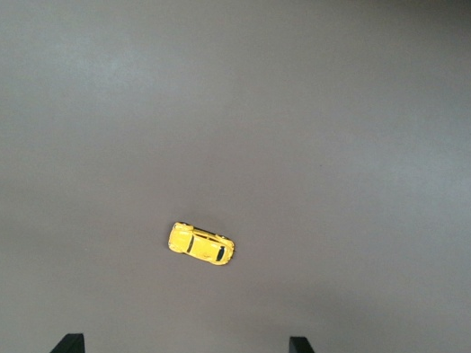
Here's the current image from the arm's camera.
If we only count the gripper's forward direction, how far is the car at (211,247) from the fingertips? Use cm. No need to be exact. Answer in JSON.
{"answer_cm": 39}
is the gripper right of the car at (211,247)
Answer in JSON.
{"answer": false}
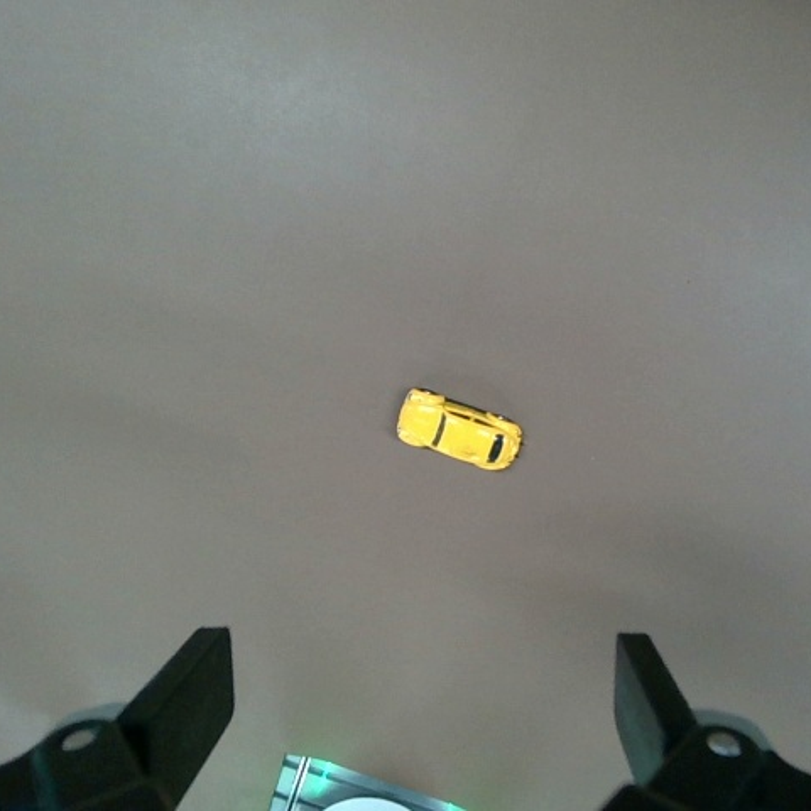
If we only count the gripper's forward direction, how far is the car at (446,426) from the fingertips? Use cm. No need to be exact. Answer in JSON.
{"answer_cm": 38}
